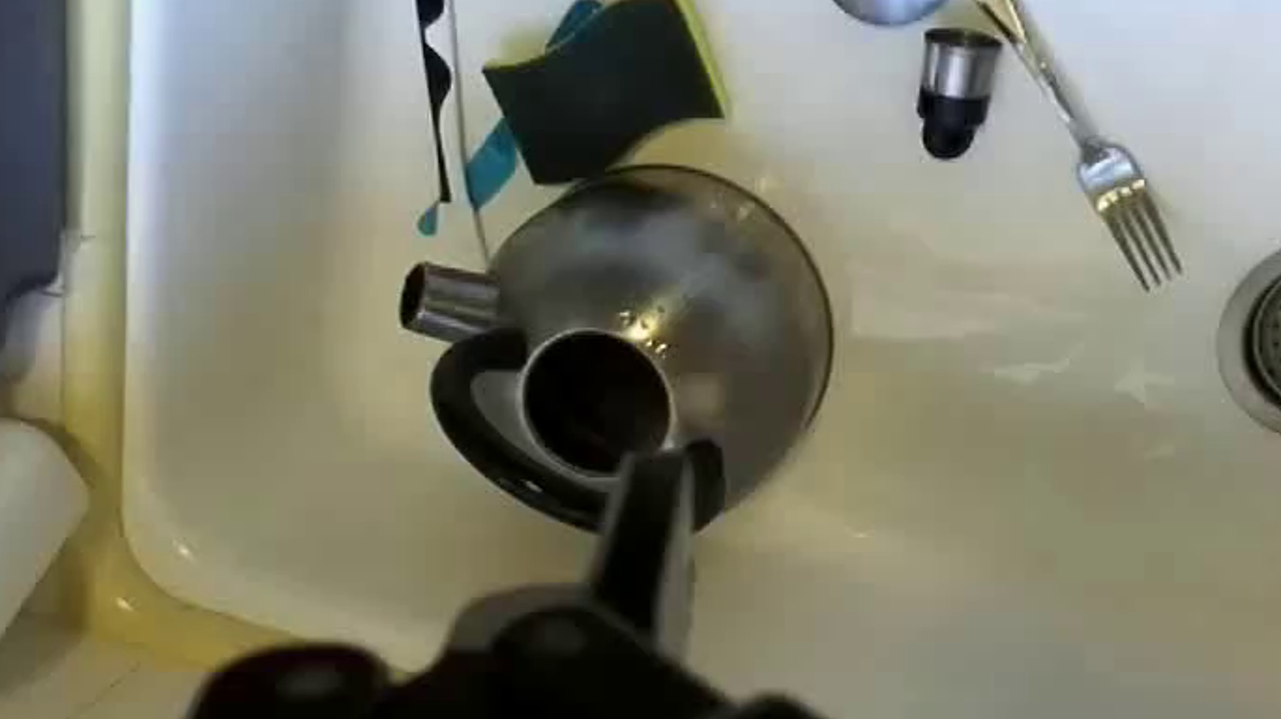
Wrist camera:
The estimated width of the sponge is 7 cm.
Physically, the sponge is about 11 cm in length.
